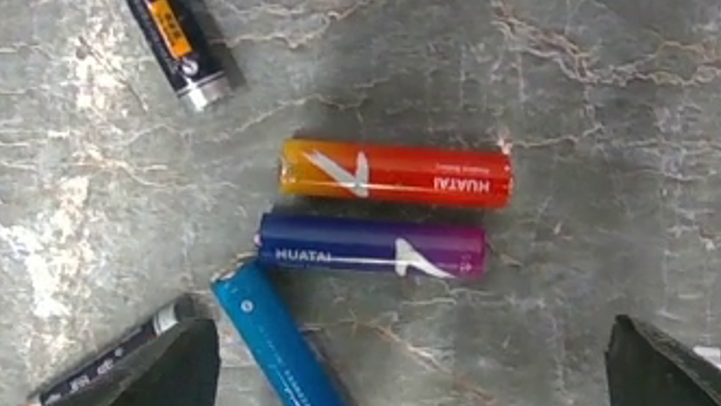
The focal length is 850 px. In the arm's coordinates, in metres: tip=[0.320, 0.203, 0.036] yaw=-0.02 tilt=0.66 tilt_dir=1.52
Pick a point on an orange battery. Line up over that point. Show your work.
Orange battery: pixel (318, 168)
Where the gripper would land: (406, 300)
Offset right in the image ≈ -0.016 m
Offset up in the image ≈ 0.029 m
Image right, in the arm's axes = (cos(yaw), sin(yaw)) = (cos(-0.02), sin(-0.02)) = (1.000, -0.020)
Image up, in the arm's axes = (-sin(yaw), cos(yaw)) = (0.020, 1.000)
Move = offset right × image right + offset up × image up = -0.016 × (1.000, -0.020) + 0.029 × (0.020, 1.000) = (-0.015, 0.029) m
Target = tip + move = (0.320, 0.203) + (-0.015, 0.029) = (0.305, 0.232) m
Distance to move = √((-0.015)² + 0.029²) = 0.033 m
Lined up already (within 0.02 m)? 0.033 ≥ 0.02, so no
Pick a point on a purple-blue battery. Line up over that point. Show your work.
Purple-blue battery: pixel (448, 250)
Where the gripper would land: (406, 300)
Offset right in the image ≈ 0.008 m
Offset up in the image ≈ 0.013 m
Image right, in the arm's axes = (cos(yaw), sin(yaw)) = (cos(-0.02), sin(-0.02)) = (1.000, -0.020)
Image up, in the arm's axes = (-sin(yaw), cos(yaw)) = (0.020, 1.000)
Move = offset right × image right + offset up × image up = 0.008 × (1.000, -0.020) + 0.013 × (0.020, 1.000) = (0.008, 0.013) m
Target = tip + move = (0.320, 0.203) + (0.008, 0.013) = (0.328, 0.216) m
Distance to move = √(0.008² + 0.013²) = 0.015 m
Lined up already (within 0.02 m)? 0.015 < 0.02, so yes
